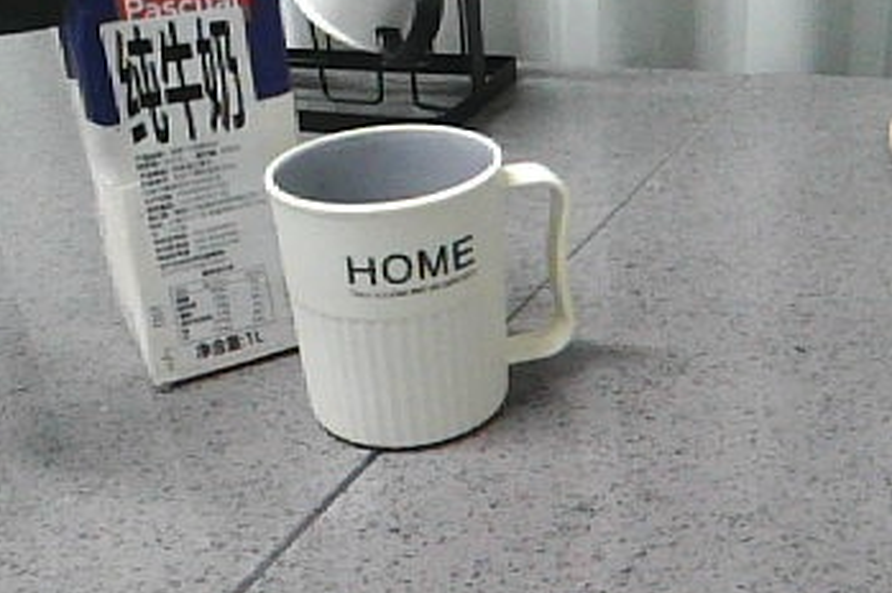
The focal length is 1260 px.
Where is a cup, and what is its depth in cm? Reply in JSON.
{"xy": [389, 213], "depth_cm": 40.2}
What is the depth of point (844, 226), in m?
0.596
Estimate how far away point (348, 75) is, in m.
0.871
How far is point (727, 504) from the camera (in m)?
0.412
